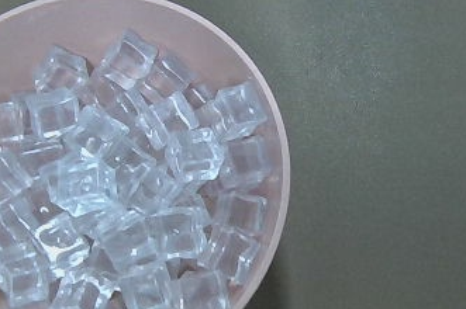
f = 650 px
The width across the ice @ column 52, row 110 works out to 26 millimetres.
